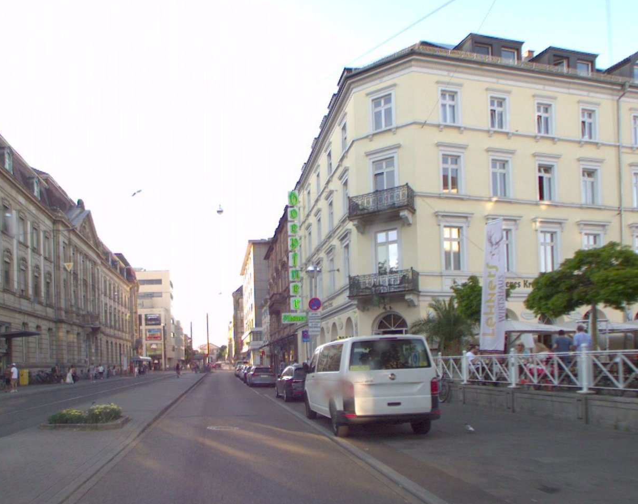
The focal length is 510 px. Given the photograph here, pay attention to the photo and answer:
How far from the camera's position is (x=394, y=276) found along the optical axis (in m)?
26.3

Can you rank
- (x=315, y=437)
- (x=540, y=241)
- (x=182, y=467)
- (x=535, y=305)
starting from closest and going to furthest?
(x=182, y=467), (x=315, y=437), (x=535, y=305), (x=540, y=241)

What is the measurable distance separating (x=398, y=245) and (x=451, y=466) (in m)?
19.9

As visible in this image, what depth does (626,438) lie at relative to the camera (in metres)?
8.80

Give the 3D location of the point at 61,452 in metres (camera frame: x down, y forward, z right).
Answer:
(3.17, 7.26, -4.19)

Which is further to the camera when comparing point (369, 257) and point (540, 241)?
point (540, 241)

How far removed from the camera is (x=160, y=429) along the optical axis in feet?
34.1

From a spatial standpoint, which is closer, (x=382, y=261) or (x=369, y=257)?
(x=369, y=257)

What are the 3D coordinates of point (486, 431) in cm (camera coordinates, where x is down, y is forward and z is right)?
(333, 984, 306)

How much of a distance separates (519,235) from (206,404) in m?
18.6

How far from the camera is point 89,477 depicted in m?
5.83

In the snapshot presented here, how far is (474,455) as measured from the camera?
300 inches

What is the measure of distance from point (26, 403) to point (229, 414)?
30.1 ft

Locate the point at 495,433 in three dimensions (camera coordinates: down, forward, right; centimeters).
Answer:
(329, 964, 315)

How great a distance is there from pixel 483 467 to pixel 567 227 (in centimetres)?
2575

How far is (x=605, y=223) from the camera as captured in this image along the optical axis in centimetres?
3139

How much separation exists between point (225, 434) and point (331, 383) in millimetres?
2419

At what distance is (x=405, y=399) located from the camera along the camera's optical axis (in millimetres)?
9545

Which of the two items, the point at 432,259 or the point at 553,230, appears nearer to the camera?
the point at 432,259

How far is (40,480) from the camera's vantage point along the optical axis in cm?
552

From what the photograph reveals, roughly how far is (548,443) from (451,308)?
14.5 metres

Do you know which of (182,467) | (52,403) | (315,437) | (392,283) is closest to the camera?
(182,467)

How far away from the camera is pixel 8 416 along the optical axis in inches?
488
